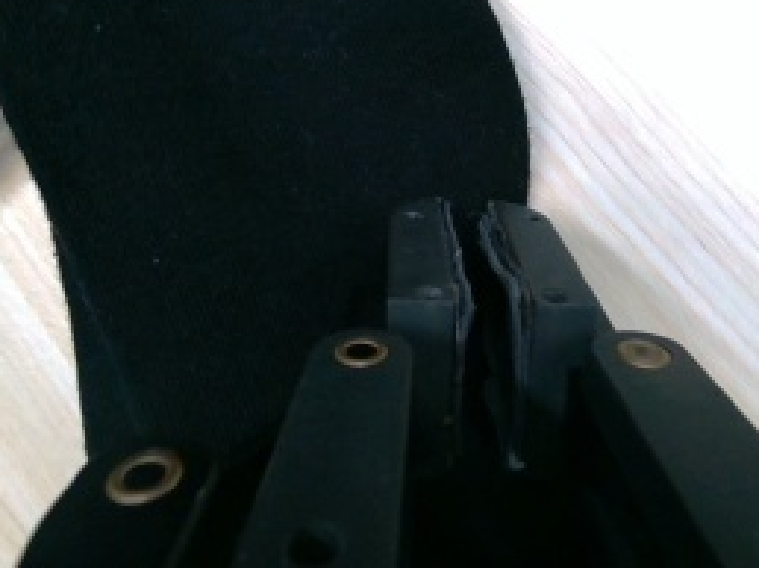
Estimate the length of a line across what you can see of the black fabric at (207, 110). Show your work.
True size: about 8.4 cm
Edges: (32, 169), (490, 15)
Apparent size = sqrt((490 - 32)^2 + (169 - 15)^2) = 483 px
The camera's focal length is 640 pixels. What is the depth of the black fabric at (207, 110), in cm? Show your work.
Depth = focal length * true size / apparent size = 640 * 8.4 / 483 = 11.1 cm
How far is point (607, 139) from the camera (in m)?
0.11
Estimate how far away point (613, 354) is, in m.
0.06
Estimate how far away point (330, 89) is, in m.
0.10
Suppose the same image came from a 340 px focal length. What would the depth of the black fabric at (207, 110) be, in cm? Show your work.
Depth = focal length * true size / apparent size = 340 * 8.4 / 483 = 5.9 cm
